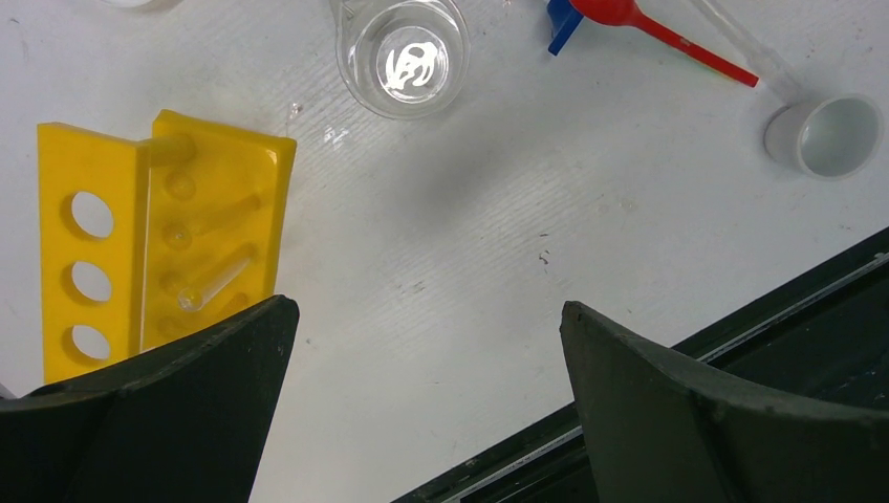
**Question:** Is there more horizontal room between the yellow holed tube rack located at x=190, y=186 and the right edge of the photo than between it and the left edge?
**Answer:** yes

**Question:** If someone blew on the small white cup located at x=825, y=133 from the side facing the middle of the photo, which way would it drift in the image, left or right?
**Answer:** right

**Question:** Which side of the small white cup located at x=825, y=133 is its far side from the gripper, right or left, as the camera sees it?
**Answer:** right

**Question:** If the camera pans steadily, which direction, right or left, makes the yellow holed tube rack located at x=190, y=186 drop out of view soonest?
**Answer:** right

